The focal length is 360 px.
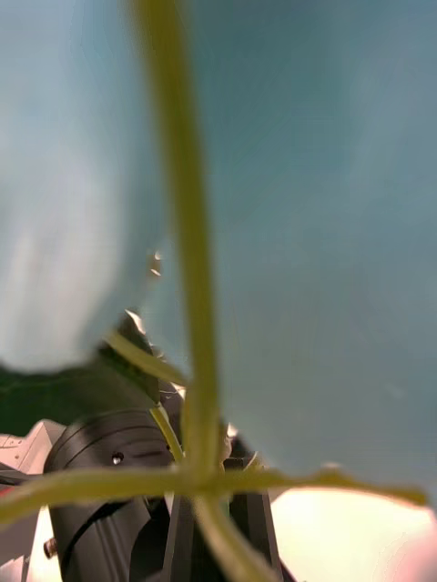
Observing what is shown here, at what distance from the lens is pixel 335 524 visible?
0.34m

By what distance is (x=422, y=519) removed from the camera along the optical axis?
1.032 ft

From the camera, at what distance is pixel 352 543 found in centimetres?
32.0

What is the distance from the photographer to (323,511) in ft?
1.15

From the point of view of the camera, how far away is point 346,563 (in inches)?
12.22

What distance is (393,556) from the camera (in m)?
0.30

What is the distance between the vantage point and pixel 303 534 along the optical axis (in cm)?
34.0

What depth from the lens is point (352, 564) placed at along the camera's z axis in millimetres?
309

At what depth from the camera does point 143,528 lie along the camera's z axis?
0.17 metres
